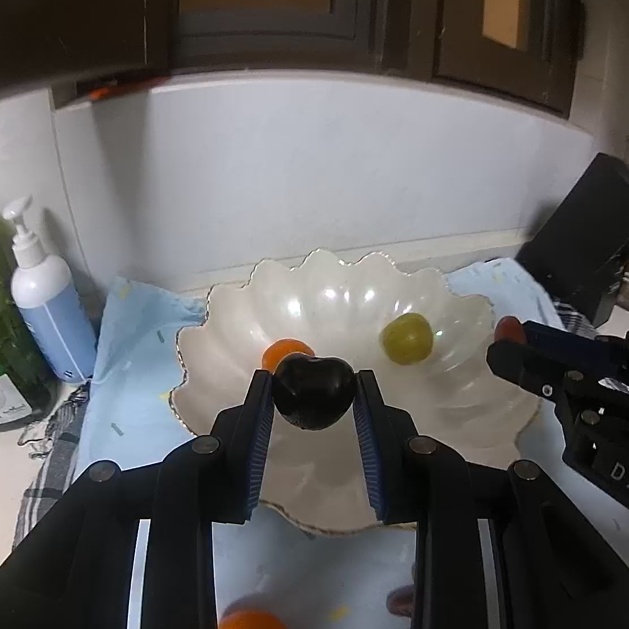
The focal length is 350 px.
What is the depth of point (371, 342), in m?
0.344
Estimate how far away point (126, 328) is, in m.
0.305
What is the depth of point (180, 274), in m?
0.339
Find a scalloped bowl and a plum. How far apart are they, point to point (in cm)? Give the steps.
Scalloped bowl: pixel (226, 314), depth ~ 30.8 cm
Plum: pixel (315, 392), depth ~ 11.0 cm
Gap in the image plane ~ 7.9 cm
Depth gap = 30.8 - 11.0 = 19.8 cm
Total distance = sqrt(gap in the image plane**2 + depth gap**2) = sqrt(7.9**2 + 19.8**2) = 21.3 cm
